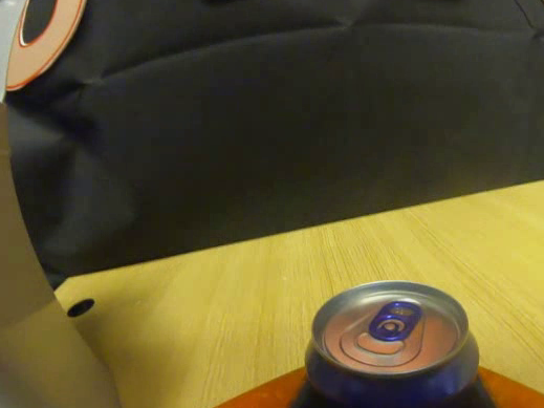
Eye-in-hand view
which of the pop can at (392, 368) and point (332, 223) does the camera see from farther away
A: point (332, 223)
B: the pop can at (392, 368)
A

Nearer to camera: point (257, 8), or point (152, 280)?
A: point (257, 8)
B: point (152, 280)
A

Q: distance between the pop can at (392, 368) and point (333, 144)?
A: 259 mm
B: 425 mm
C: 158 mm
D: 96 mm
B

